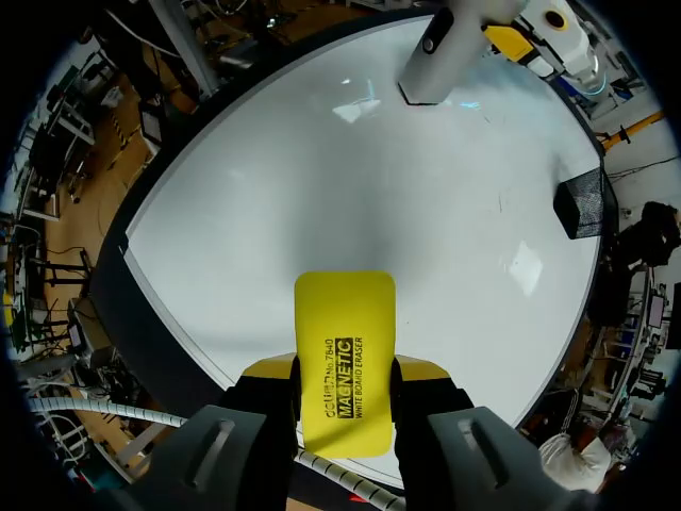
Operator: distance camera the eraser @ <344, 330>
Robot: 93 mm
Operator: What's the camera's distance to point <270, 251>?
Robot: 190 mm
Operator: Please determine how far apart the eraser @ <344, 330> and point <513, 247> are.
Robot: 229 mm
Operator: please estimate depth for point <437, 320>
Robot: 195 mm
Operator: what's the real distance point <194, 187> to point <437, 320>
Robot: 281 mm
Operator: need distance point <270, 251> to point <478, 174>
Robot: 234 mm
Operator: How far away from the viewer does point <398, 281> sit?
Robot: 196 mm
